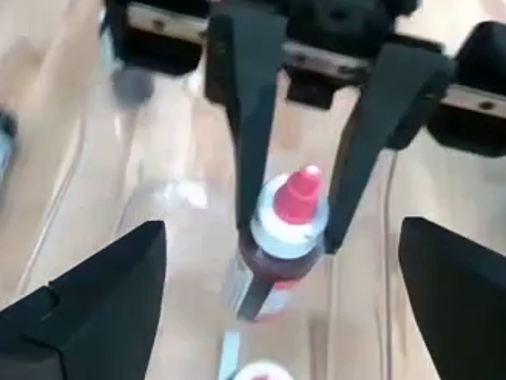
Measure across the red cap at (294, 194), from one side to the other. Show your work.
Physical size ≈ 1.4 cm
Edges: (276, 194), (320, 194)
Size in pixels = 320 - 276 = 44 px
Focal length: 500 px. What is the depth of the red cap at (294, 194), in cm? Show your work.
Depth = focal length × physical size / size in pixels = 500 × 1.4 / 44 = 15.9 cm
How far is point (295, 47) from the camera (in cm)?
20.4
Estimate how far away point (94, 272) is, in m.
0.08
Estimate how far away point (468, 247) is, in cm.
8.8
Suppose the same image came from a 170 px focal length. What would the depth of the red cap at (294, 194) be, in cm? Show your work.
Depth = focal length × physical size / size in pixels = 170 × 1.4 / 44 = 5.4 cm
